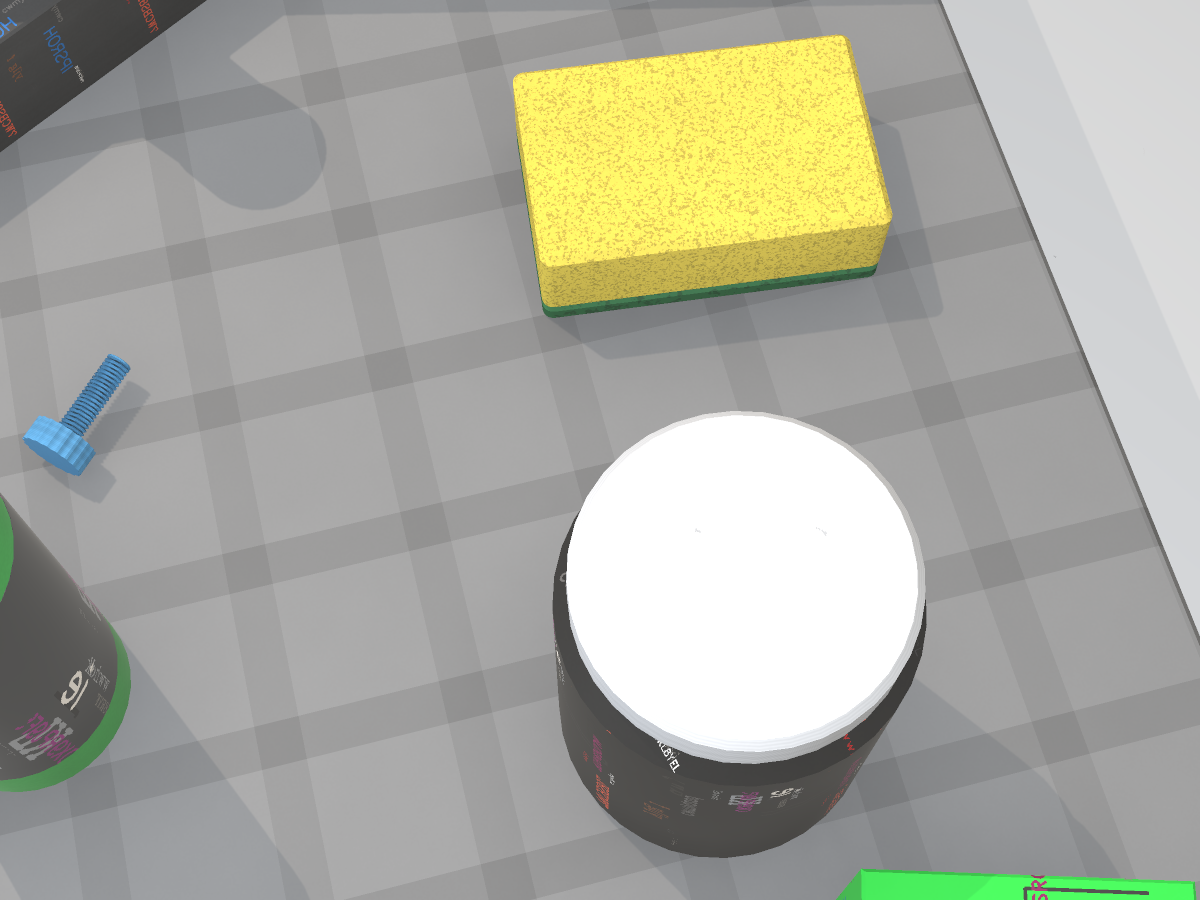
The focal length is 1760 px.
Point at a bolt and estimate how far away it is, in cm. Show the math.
Position in the image: (69, 431)
Edges: (47, 461), (120, 359)
Span in the image = sqrt((120 - 47)^2 + (461 - 359)^2) = 125 px
Physical span ≈ 3.6 cm
Distance from the camera = focal length * physical span / span in the image = 1760 * 3.6 / 125 = 50.7 cm
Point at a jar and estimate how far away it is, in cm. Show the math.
Position in the image: (734, 630)
Edges: (567, 534), (885, 725)
Span in the image = sqrt((885 - 567)^2 + (725 - 534)^2) = 371 px
Physical span ≈ 8.2 cm
Distance from the camera = focal length * physical span / span in the image = 1760 * 8.2 / 371 = 38.9 cm
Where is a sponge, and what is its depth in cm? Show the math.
Position in the image: (699, 175)
Edges: (525, 196), (876, 151)
Span in the image = sqrt((876 - 525)^2 + (196 - 151)^2) = 354 px
Physical span ≈ 10.4 cm
Distance from the camera = focal length * physical span / span in the image = 1760 * 10.4 / 354 = 51.7 cm
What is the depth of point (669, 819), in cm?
42.9
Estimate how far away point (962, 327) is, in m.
0.531
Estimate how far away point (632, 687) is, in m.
0.370
